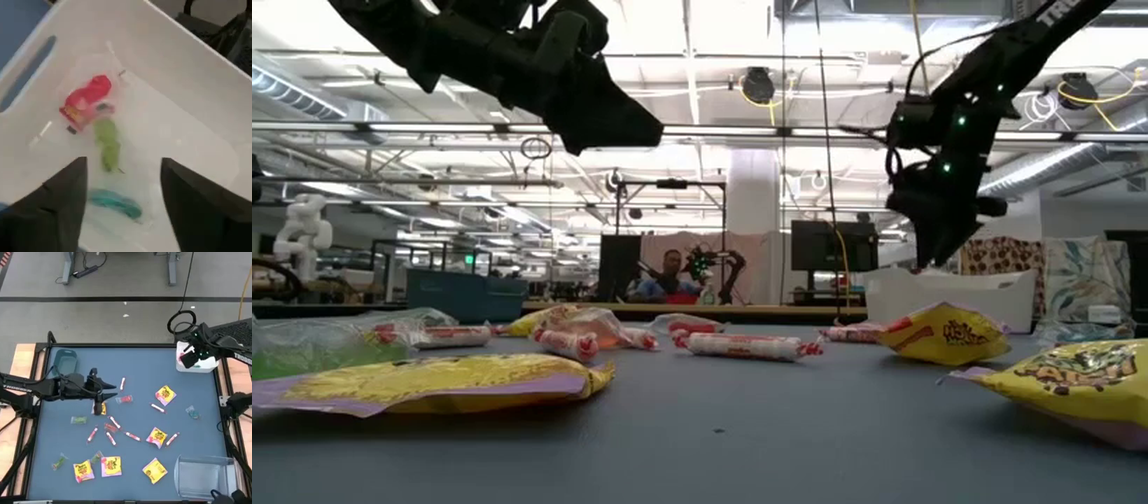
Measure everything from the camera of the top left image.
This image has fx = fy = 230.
What depth does the camera see the white bin near 173,133 at? Use a full sentence. The estimated depth of the white bin near 173,133 from the camera is 8.1 in.
State whether the white bin near 173,133 appears left or right of the gripper. Use a full sentence. In the photo, the white bin near 173,133 is found to the right of the gripper.
